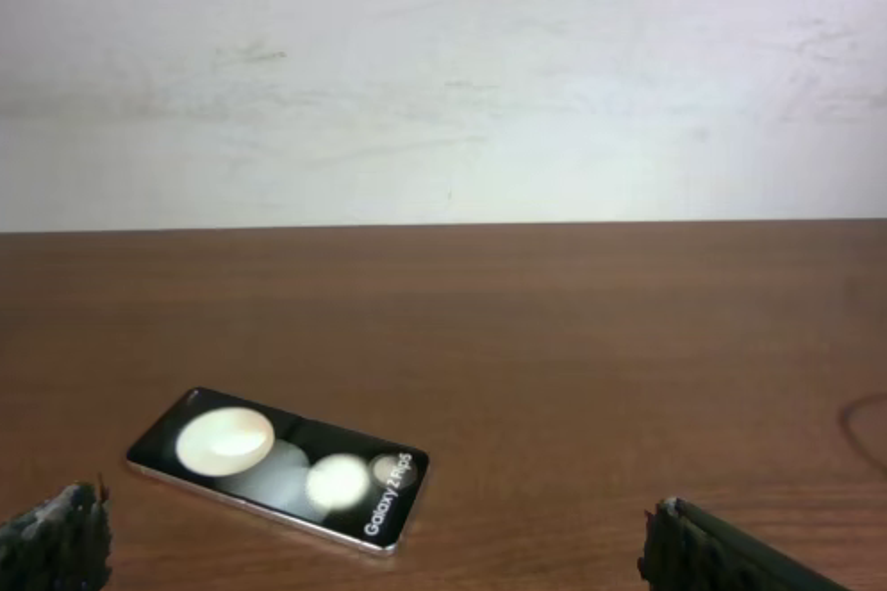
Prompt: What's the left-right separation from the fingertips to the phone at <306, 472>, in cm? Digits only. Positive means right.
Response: -4.5

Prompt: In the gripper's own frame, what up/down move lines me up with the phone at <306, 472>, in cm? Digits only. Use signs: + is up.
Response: -14.3

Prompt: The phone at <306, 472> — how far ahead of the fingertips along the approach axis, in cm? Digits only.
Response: 18.1

